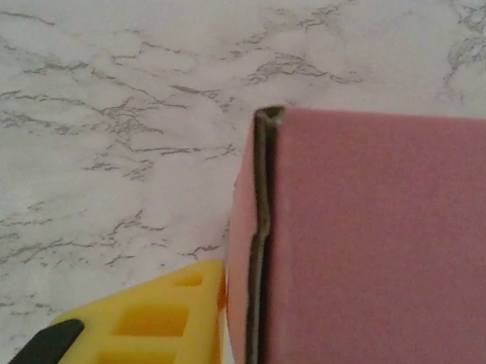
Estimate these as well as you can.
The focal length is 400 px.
The alignment correction needed for the thin paperboard box at pixel (397, 249) in the end effector's frame is 0.021 metres right and 0.035 metres up.
